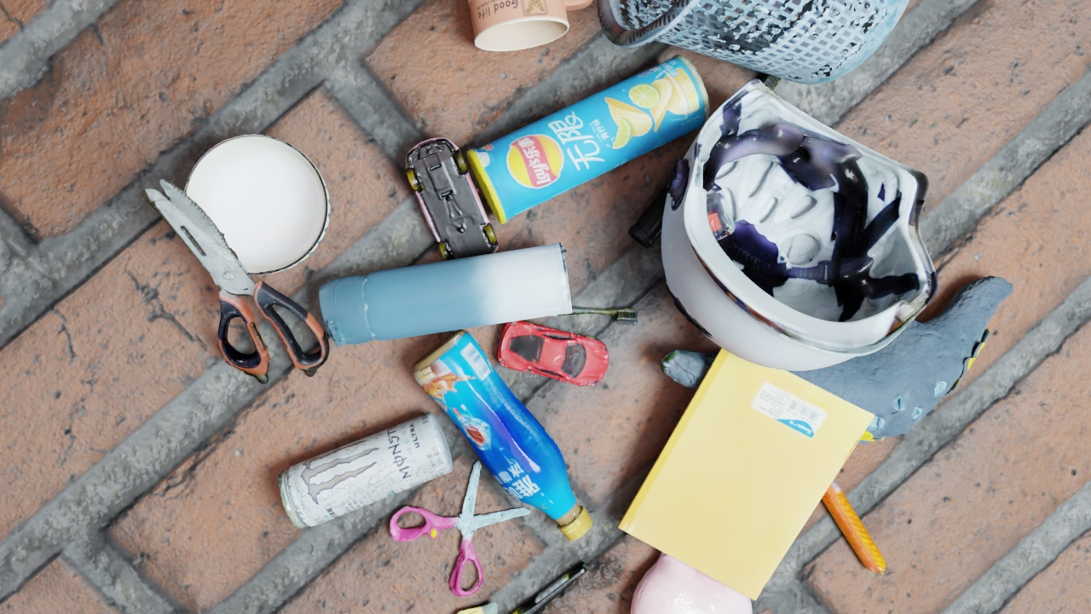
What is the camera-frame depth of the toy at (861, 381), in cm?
73.4
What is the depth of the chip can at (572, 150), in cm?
70.3
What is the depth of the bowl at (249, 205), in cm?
67.9
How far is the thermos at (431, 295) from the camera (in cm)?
69.0
